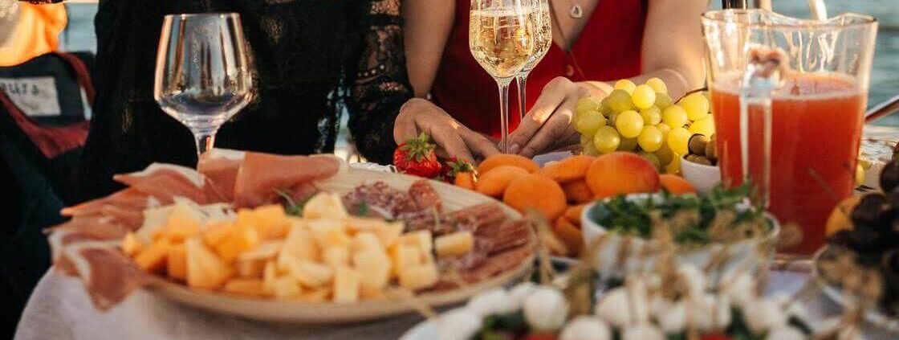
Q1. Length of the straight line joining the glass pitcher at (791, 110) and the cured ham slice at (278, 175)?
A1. approximately 0.44 m

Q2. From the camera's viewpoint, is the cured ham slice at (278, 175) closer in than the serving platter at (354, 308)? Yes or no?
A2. no

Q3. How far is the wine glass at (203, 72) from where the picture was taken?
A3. approximately 1.33 m

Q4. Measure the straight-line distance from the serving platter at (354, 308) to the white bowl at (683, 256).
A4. approximately 0.24 m

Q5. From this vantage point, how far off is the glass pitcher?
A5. approximately 1.21 m

